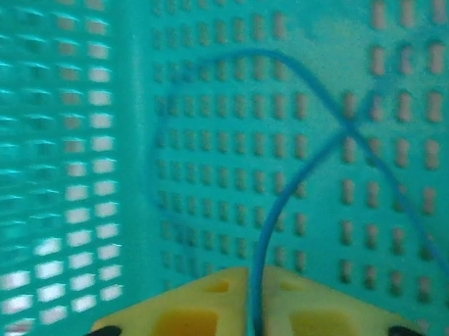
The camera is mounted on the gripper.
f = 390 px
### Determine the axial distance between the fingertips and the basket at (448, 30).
0.050 meters.

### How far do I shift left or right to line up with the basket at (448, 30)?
0.058 meters to the right.

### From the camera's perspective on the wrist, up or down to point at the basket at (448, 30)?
Up.

